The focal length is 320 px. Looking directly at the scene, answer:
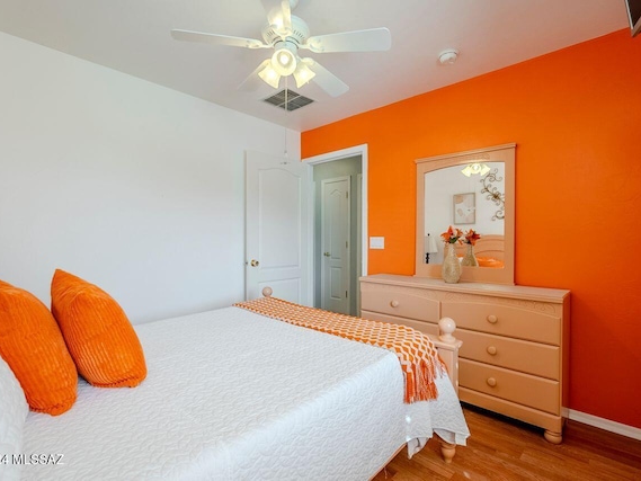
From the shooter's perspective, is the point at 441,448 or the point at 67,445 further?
the point at 441,448

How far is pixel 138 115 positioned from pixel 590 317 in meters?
3.58

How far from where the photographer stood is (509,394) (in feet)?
6.51

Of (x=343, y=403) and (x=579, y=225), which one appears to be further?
(x=579, y=225)

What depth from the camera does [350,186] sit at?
4542mm

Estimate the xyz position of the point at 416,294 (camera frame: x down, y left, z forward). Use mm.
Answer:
(418, -740, 2422)

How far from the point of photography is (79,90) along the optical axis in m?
2.29

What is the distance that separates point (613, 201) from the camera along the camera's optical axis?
1.92 m

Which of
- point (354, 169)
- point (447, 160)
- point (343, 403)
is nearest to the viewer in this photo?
point (343, 403)

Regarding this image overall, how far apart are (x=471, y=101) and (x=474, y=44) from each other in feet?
1.69

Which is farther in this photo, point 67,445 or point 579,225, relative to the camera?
point 579,225

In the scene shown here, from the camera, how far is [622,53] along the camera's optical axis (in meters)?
1.89

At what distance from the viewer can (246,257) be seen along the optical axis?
3208mm

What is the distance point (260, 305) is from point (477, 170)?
195 cm

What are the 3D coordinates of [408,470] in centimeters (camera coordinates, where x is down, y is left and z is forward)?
(119, -46, 163)

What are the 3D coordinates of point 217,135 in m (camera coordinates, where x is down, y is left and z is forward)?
(-1.01, 0.98, 3.07)

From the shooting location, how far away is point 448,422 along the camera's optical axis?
1480mm

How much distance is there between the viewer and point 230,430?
853 millimetres

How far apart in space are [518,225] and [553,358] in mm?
932

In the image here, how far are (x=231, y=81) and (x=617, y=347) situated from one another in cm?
329

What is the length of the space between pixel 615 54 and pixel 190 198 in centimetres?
324

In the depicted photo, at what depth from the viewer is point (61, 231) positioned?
2.22m

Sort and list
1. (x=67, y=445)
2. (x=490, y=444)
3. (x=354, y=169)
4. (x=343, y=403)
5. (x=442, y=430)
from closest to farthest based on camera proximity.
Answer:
(x=67, y=445), (x=343, y=403), (x=442, y=430), (x=490, y=444), (x=354, y=169)
